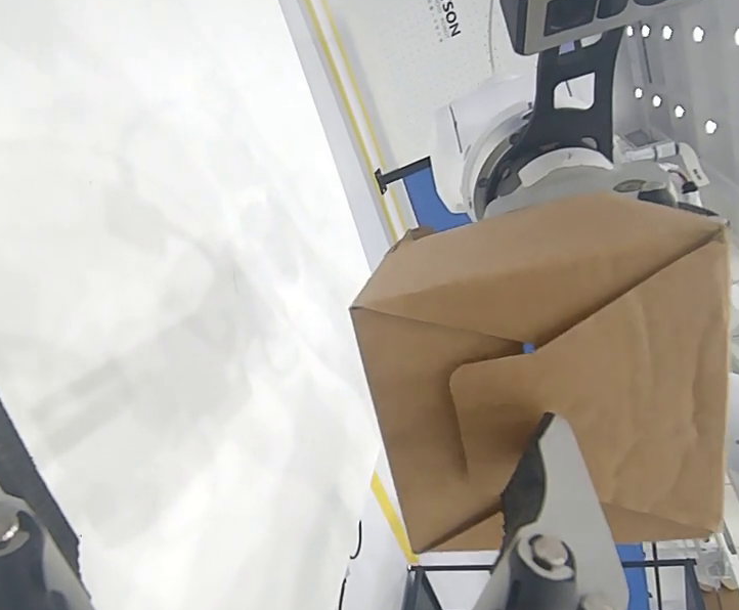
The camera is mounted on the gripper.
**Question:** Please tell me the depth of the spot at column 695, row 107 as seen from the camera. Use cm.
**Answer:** 611.1 centimeters

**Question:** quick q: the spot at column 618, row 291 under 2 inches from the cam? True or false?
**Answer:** false

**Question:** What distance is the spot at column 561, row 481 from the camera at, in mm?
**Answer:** 103 millimeters

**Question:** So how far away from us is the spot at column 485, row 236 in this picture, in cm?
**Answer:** 15.0 centimeters

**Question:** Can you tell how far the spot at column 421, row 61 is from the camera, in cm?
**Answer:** 281.3 centimeters

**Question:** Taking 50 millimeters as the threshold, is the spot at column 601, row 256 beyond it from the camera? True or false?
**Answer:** true

